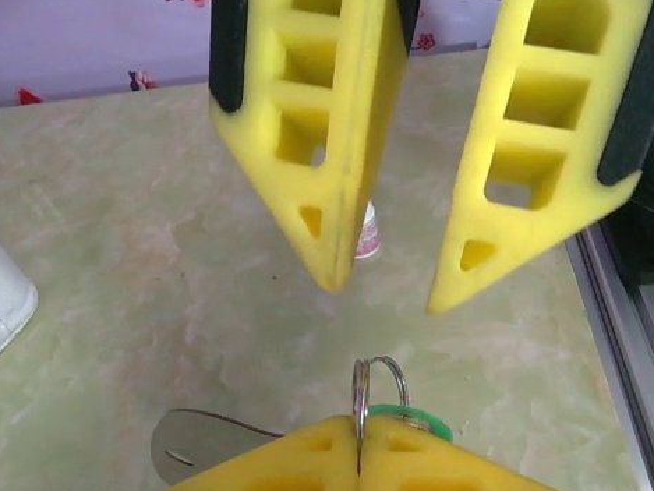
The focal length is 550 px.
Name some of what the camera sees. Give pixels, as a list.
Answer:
- small wire ring (378,387)

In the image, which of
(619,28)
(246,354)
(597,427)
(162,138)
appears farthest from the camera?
(162,138)

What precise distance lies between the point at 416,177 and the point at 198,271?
0.185 meters

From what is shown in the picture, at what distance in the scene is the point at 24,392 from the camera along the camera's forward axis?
0.350 metres

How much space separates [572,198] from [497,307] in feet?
0.846

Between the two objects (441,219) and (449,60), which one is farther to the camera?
(449,60)

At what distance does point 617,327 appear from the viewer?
30.3cm

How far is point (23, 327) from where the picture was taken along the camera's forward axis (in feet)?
1.296

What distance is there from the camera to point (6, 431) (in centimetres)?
33.0

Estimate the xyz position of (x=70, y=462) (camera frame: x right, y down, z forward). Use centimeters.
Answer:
(-14.0, 11.9, 30.6)

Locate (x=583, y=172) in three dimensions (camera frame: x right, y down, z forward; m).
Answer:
(0.038, -0.011, 0.080)

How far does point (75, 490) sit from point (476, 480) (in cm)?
28.6

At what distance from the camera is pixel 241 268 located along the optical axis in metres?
0.399

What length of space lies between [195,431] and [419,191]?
0.781ft

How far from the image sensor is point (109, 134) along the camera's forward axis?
609mm

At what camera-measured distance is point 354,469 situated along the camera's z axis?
72 millimetres

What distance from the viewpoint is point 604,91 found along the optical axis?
7.6 centimetres
